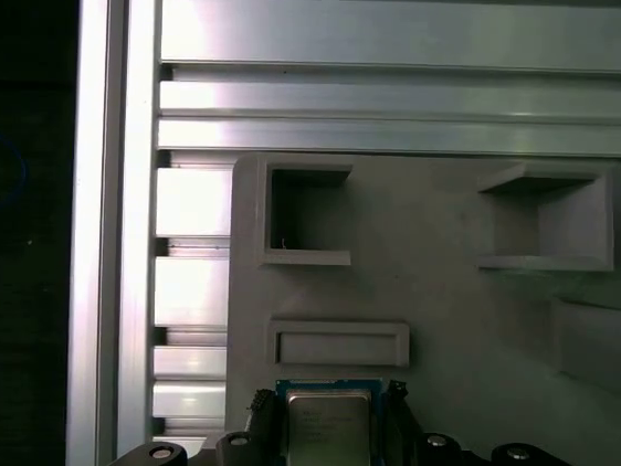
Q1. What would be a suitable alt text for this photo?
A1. A robot gripper holds a computer chip above a grey fixture on a slotted metal table.

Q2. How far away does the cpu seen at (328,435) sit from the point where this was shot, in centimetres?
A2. 14.9

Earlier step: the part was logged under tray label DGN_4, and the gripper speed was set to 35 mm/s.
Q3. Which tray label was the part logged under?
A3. DGN_4

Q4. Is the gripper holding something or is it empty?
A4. The gripper is holding something between its fingers.

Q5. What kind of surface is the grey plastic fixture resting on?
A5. A ridged, silvery metal surface

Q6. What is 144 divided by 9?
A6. 144 divided by 9 is 16.

